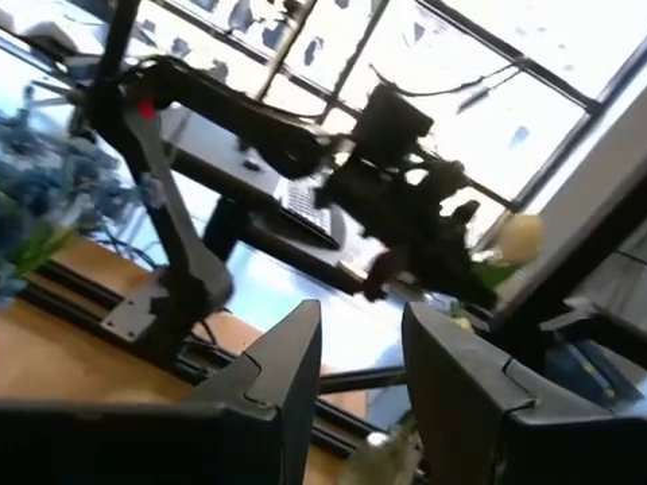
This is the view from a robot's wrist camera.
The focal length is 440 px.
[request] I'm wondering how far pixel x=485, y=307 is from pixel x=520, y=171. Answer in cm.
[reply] Approx. 316.9cm.
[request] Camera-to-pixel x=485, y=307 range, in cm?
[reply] Approx. 42.8cm.
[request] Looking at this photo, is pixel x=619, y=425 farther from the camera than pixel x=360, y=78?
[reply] No.
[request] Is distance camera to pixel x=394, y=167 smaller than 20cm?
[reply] No.
